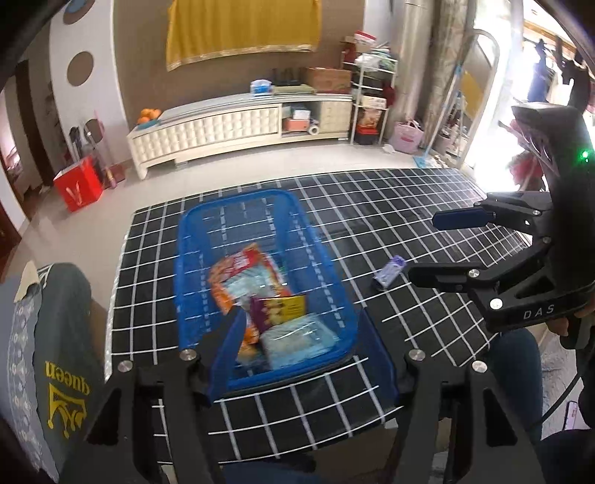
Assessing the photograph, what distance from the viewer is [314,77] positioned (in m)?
1.344

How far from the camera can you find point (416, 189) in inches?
23.59

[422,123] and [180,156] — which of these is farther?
[422,123]

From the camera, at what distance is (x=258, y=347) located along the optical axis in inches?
10.98

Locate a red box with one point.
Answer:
(77, 188)

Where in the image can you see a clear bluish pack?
(297, 342)

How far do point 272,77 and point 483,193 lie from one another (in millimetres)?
1695

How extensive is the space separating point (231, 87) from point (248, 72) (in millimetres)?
183

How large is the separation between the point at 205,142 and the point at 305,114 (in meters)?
0.765

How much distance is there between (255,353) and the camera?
267mm

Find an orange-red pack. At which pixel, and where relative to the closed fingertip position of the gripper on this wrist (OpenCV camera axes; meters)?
(238, 268), offset (-0.095, -0.006, 0.204)

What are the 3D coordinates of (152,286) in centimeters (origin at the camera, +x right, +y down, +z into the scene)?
(-27.8, 7.0, 35.8)

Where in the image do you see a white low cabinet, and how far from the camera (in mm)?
(231, 126), 1385 mm

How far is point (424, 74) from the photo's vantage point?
133.9cm

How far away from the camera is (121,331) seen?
0.957 ft

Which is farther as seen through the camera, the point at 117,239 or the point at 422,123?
the point at 422,123

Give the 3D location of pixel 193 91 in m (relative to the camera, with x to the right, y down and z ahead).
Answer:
(-0.843, -1.243, 1.324)

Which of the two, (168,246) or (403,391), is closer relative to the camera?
(403,391)

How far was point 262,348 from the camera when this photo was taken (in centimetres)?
28.1

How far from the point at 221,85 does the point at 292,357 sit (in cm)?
191.5

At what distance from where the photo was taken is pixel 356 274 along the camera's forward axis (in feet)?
1.311
